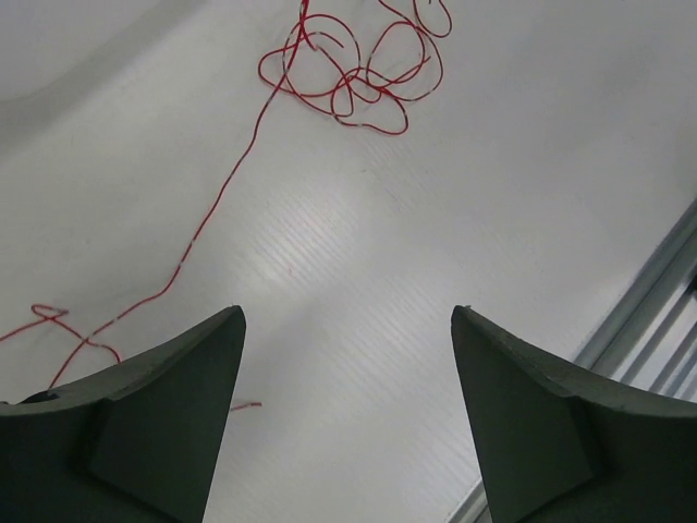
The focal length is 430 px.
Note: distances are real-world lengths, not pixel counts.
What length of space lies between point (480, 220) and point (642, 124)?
0.188 metres

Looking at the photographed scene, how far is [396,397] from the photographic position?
29.8 cm

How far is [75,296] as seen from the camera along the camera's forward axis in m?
0.242

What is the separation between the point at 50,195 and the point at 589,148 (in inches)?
15.34

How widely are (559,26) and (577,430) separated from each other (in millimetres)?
380

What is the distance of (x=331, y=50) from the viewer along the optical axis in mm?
289

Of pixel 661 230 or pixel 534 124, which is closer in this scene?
pixel 534 124

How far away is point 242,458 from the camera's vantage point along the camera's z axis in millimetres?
267

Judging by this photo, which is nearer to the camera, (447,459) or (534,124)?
(447,459)

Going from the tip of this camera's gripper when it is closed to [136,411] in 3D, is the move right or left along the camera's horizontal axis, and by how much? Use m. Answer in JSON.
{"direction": "left", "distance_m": 0.038}

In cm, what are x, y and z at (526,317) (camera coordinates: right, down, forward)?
(13.6, 3.8, 33.0)

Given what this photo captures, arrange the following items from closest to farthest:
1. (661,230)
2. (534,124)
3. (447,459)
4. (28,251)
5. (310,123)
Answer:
(28,251)
(310,123)
(447,459)
(534,124)
(661,230)

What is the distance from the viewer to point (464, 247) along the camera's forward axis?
0.315 meters

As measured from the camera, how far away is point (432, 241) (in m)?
0.308

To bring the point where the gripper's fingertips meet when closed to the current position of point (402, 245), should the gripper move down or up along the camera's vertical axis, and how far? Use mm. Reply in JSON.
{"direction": "up", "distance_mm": 33}

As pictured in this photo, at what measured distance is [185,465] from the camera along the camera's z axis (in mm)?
100

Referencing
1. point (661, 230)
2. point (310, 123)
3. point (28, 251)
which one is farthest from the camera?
point (661, 230)

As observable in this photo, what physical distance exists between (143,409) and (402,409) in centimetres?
24.2

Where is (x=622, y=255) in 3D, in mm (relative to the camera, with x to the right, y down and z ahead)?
(231, -11, 360)

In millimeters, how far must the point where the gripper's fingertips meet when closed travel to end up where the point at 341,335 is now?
140

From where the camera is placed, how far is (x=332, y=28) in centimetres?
29.0

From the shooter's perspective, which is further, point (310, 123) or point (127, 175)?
point (310, 123)

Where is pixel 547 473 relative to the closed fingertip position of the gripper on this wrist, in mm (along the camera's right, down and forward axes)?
(39, 22, -70)

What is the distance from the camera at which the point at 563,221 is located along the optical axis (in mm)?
342

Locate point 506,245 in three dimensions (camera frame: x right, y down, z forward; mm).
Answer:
(119, -17, 326)

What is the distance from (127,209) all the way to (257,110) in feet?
0.330

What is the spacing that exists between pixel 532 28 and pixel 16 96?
35.9 cm
